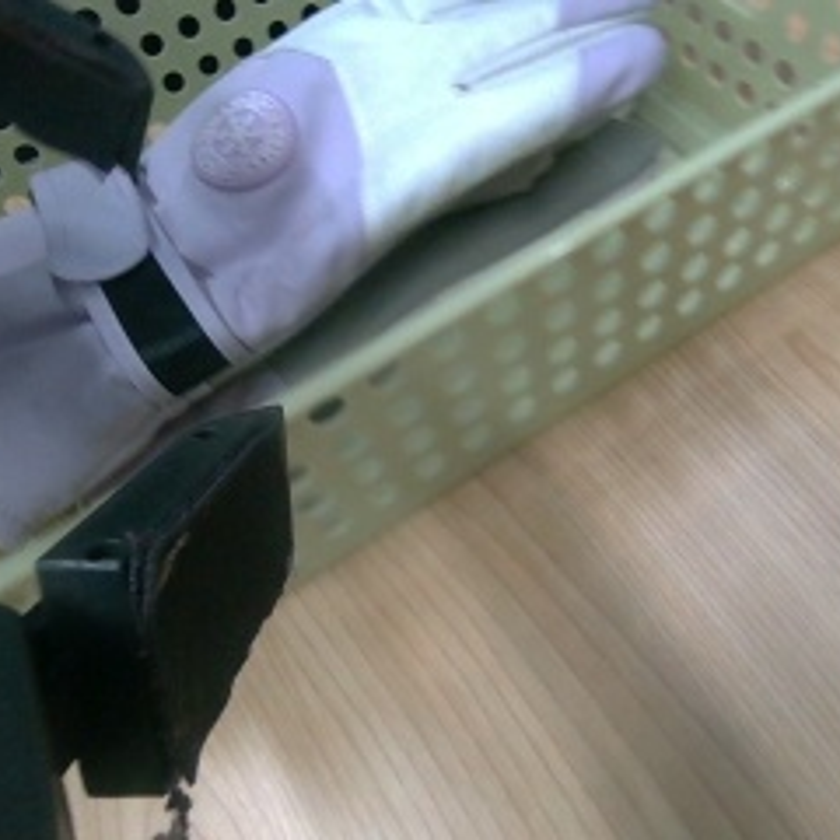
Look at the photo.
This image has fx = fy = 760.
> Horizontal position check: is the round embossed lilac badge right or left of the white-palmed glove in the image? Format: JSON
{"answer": "right"}
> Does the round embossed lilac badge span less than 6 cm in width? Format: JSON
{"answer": true}
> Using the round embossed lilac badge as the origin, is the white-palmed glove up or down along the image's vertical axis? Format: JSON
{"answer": "down"}
